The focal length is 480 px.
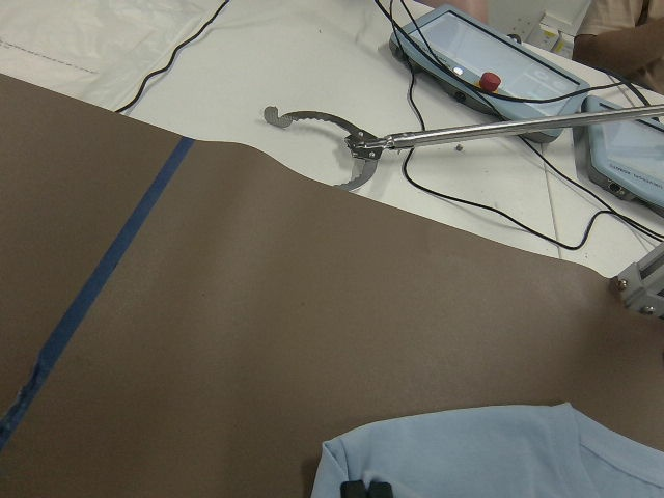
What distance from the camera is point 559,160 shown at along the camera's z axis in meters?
0.708

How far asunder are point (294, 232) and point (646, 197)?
0.560 metres

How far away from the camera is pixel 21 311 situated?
0.261 metres

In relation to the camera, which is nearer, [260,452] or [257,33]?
[260,452]

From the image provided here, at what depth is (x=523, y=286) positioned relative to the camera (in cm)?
37.4

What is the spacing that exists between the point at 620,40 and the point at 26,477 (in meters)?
1.318

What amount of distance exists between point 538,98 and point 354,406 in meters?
0.660

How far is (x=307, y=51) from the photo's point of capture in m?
0.709

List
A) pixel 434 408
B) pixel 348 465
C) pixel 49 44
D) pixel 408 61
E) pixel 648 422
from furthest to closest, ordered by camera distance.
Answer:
pixel 408 61, pixel 49 44, pixel 648 422, pixel 434 408, pixel 348 465

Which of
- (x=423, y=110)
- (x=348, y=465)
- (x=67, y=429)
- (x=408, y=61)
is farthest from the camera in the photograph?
(x=408, y=61)

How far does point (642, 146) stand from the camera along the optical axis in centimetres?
74.3

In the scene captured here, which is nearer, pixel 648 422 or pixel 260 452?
pixel 260 452

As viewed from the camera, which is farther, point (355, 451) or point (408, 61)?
point (408, 61)

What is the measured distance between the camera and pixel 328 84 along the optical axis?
0.671 meters

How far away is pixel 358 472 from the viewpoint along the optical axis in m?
0.255

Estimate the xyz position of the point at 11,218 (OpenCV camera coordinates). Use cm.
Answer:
(-19.6, -2.0, 29.4)

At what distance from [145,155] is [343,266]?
0.167 metres

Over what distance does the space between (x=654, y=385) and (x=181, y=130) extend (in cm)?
50.1

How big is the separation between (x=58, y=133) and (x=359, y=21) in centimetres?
60.4

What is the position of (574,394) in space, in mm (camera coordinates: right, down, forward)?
(162, 96, 324)

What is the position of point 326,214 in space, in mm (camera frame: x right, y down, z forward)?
(-5, -29, 366)

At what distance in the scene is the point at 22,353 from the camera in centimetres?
24.8

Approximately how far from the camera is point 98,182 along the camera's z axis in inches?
12.90
